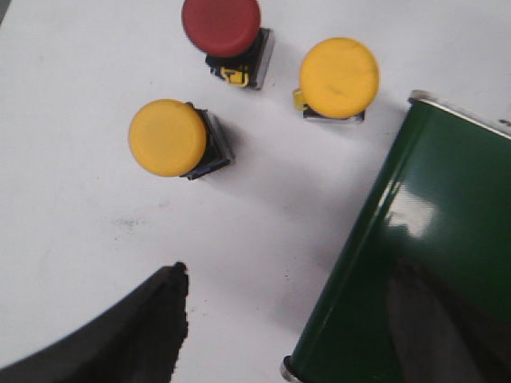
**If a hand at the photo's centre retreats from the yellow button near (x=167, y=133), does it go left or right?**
Right

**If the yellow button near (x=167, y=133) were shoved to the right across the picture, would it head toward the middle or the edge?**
The middle

